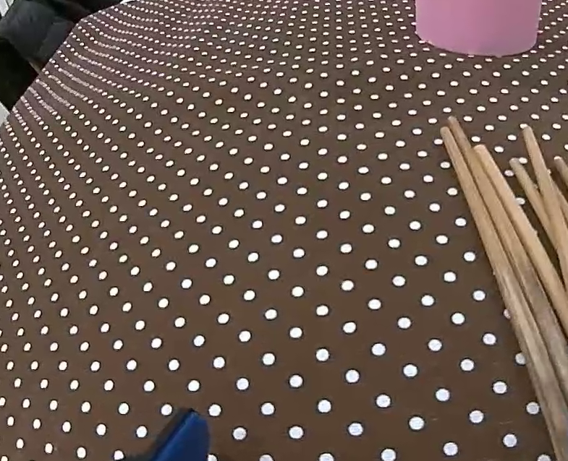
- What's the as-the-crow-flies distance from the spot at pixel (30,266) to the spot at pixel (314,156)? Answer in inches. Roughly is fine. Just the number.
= 6
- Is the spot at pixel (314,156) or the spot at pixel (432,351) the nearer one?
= spot at pixel (432,351)
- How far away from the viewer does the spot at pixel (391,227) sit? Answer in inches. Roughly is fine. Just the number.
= 6
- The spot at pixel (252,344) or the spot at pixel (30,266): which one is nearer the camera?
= spot at pixel (252,344)
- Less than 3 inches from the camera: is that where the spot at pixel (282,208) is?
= No.
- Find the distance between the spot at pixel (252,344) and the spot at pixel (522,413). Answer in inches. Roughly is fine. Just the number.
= 3
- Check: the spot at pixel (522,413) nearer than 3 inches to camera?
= No.
